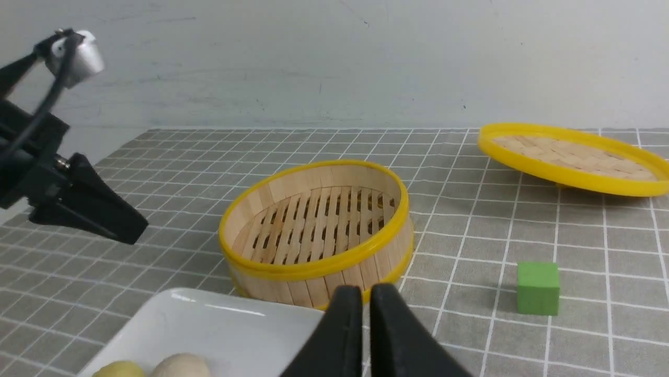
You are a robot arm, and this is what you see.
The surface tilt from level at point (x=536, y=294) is 87°.
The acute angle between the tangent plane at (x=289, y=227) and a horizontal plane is 1°.
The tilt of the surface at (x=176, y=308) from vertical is 59°.
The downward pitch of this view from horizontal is 29°.
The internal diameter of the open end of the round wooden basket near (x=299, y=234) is 22 cm.
